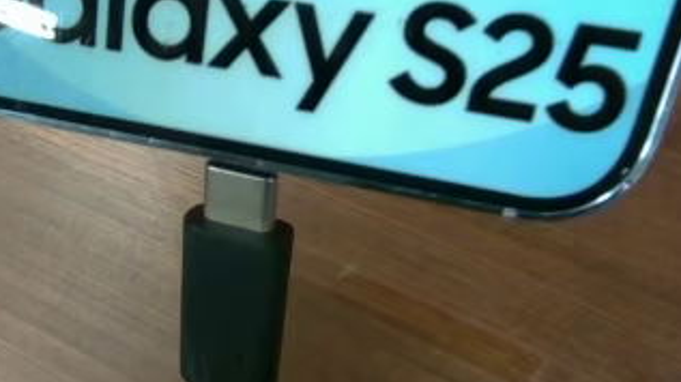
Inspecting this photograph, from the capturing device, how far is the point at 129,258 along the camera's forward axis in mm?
331

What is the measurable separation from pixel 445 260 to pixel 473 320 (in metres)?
0.028

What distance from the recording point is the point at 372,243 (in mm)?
321

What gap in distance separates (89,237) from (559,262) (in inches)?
8.57

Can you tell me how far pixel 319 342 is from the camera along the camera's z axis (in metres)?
0.314

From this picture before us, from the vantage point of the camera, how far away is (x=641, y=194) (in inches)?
12.35

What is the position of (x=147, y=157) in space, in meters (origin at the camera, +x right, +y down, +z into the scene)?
(-0.098, -0.017, 0.342)

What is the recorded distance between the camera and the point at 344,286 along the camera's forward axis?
318mm

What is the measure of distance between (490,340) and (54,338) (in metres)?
0.203

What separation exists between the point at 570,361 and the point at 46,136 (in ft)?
0.888

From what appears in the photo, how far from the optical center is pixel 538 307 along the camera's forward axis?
308 millimetres

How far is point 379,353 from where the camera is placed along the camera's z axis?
0.310m

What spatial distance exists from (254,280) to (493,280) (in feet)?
0.791

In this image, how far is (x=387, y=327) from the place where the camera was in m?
0.312

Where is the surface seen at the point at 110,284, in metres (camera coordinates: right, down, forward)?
(-0.113, 0.046, 0.330)

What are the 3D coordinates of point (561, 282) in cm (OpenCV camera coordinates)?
(9.0, 3.8, 30.9)

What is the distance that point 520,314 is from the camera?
0.308m
